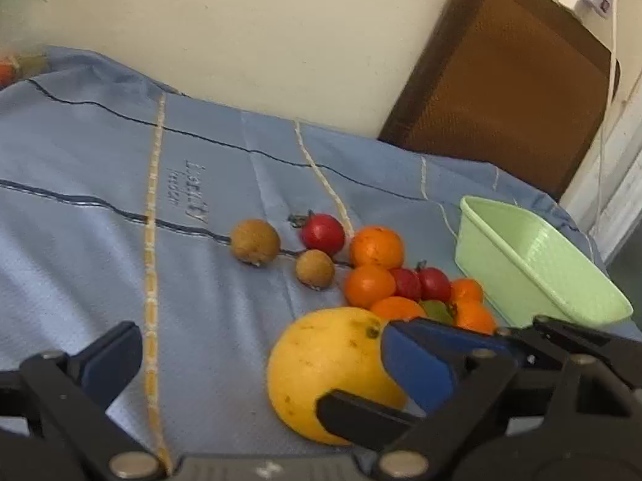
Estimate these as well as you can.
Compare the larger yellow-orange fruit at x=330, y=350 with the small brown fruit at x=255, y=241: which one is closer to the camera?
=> the larger yellow-orange fruit
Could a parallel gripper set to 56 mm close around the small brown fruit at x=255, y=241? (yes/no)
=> yes
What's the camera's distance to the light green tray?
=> approx. 296 mm
